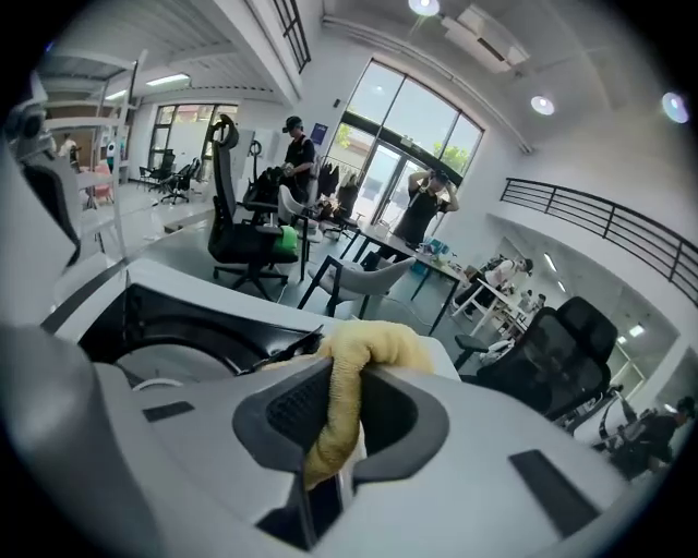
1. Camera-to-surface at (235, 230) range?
0.84 m
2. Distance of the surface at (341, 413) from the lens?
0.08 m
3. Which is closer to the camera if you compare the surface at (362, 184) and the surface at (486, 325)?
The surface at (486, 325)
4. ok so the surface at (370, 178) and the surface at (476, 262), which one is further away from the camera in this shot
The surface at (476, 262)
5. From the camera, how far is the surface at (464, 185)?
3.43 m
